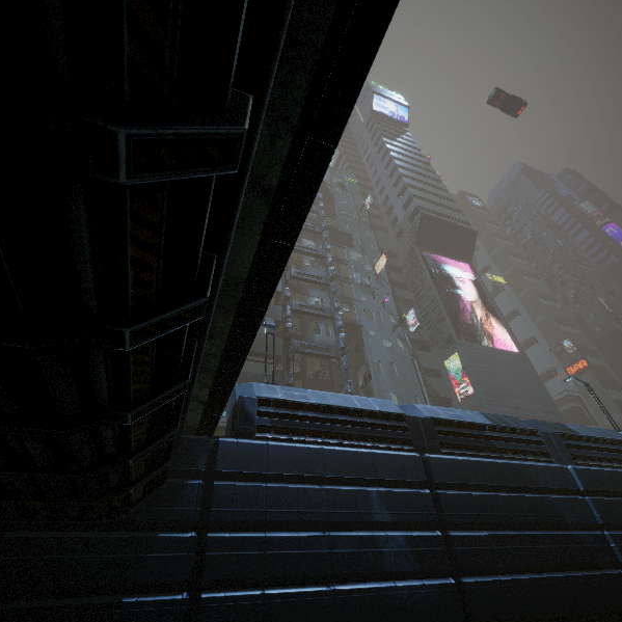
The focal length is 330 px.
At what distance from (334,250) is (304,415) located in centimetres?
3026

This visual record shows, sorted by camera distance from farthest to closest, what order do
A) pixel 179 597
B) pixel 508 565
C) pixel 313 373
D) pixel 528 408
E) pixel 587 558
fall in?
1. pixel 528 408
2. pixel 313 373
3. pixel 587 558
4. pixel 508 565
5. pixel 179 597

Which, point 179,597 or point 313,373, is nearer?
point 179,597

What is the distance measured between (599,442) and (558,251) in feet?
254

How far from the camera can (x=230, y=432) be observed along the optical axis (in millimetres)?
9562

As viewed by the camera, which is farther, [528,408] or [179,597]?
[528,408]

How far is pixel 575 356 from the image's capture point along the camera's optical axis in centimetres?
5168

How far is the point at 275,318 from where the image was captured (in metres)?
24.1

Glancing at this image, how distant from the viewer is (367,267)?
38.1 meters

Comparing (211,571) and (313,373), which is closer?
(211,571)

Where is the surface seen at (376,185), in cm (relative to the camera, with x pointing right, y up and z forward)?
(1117, 2158, 5684)

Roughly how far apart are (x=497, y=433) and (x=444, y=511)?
4.58m

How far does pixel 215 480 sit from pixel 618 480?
1405 centimetres

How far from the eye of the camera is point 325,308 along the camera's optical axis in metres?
28.4

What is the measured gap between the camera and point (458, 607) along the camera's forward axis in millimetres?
7581

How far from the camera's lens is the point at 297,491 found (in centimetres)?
786

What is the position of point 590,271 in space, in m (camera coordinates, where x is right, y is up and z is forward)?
(58.88, 8.38, 71.06)

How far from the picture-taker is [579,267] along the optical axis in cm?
7037

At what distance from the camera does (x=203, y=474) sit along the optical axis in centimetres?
743

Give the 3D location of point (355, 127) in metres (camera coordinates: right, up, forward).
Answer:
(9.76, 40.45, 72.54)

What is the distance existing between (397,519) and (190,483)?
5.06 m

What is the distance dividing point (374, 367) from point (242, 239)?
85.8 feet

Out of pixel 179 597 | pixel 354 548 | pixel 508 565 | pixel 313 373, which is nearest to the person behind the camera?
pixel 179 597
